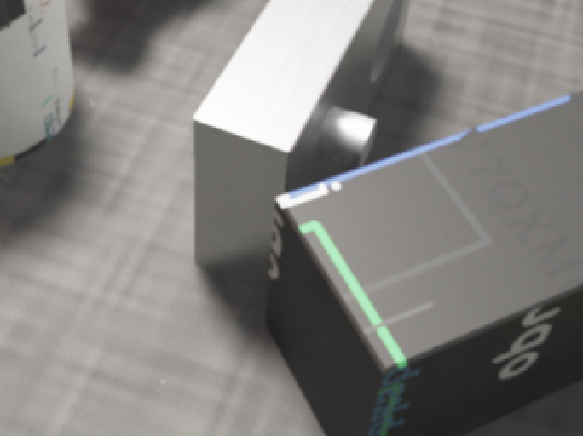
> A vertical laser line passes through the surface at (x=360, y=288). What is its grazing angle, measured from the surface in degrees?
around 90 degrees
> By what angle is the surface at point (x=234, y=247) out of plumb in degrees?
around 0 degrees
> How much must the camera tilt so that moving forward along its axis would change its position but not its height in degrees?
around 53 degrees
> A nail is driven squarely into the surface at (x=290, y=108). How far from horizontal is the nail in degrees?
around 90 degrees
